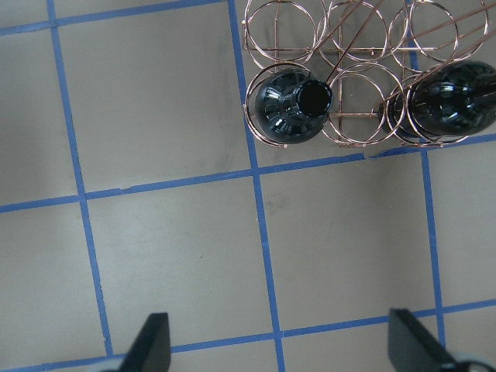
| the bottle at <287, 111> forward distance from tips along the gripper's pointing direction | 16.9 centimeters |
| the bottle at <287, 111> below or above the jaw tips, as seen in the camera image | above |
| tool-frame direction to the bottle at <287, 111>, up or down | up |
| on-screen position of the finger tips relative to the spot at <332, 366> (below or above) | above |
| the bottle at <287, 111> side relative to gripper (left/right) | right |
